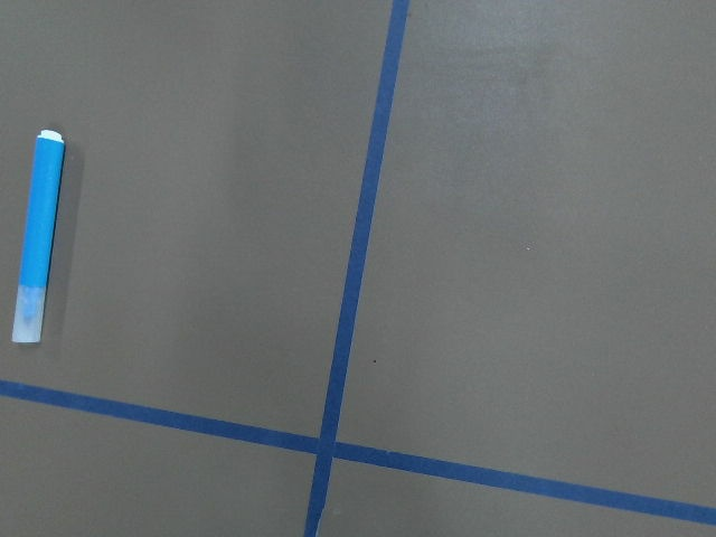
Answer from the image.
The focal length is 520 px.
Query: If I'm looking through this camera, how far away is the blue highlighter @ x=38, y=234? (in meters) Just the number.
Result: 0.318
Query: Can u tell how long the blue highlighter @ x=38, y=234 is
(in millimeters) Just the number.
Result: 134
